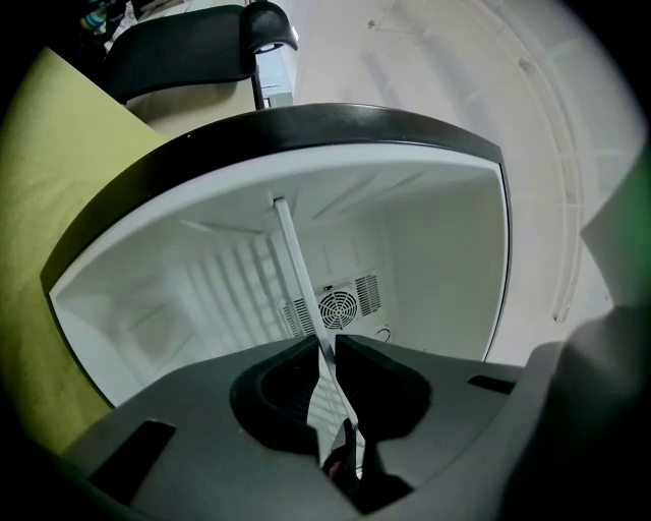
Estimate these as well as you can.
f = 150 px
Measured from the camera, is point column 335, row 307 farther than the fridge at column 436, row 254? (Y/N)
Y
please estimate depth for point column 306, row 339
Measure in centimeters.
Close to 9.2 centimeters.
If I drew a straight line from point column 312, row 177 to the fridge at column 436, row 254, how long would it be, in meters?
Close to 0.214 meters.
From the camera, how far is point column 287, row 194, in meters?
0.086 meters or so.
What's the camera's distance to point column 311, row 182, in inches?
The camera is 3.0 inches from point column 311, row 182.
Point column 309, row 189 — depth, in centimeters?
About 8.8 centimeters from the camera.
